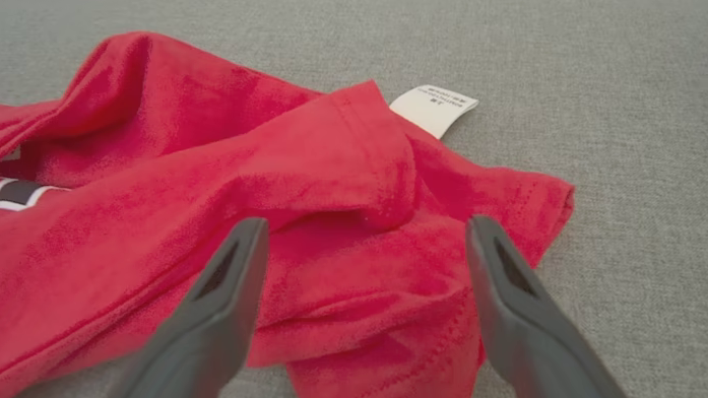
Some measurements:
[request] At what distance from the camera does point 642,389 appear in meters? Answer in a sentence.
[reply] Measured from the camera, point 642,389 is 0.136 meters away.
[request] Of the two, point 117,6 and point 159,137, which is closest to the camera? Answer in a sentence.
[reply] Between point 117,6 and point 159,137, the one closer to the camera is point 159,137.
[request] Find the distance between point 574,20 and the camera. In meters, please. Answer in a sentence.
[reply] The image puts point 574,20 at a depth of 0.247 meters.
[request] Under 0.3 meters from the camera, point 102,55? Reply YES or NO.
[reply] YES
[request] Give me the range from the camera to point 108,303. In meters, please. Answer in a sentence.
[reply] Seen from the camera, point 108,303 lies at a depth of 0.139 meters.
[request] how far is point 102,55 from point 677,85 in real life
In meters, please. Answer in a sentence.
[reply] As the crow flies, point 677,85 to point 102,55 is 0.232 meters.
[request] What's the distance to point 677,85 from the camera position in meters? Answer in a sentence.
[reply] Measured from the camera, point 677,85 is 0.208 meters away.
